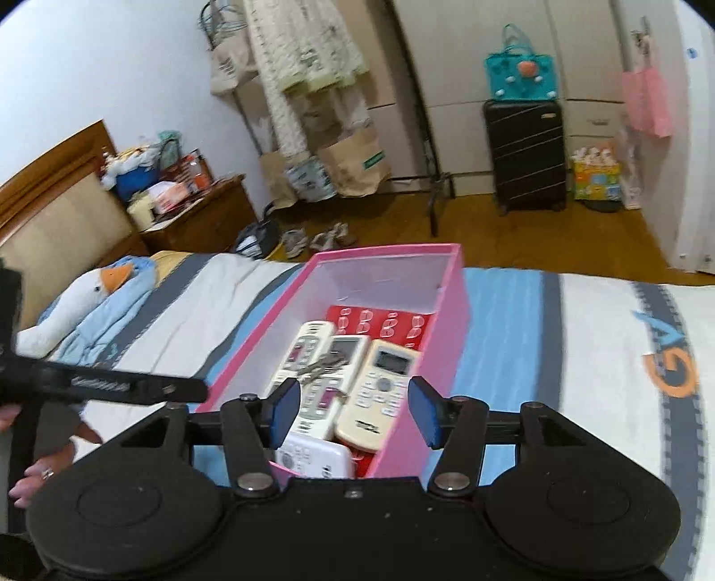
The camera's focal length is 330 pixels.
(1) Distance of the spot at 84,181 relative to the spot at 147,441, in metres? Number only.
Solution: 1.361
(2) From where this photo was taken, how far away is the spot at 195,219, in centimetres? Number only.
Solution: 109.1
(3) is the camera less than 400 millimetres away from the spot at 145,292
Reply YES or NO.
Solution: NO
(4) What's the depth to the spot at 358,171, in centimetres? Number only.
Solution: 146.0
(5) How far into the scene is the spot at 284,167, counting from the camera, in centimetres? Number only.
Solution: 159.3
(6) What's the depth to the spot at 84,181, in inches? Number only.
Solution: 34.4
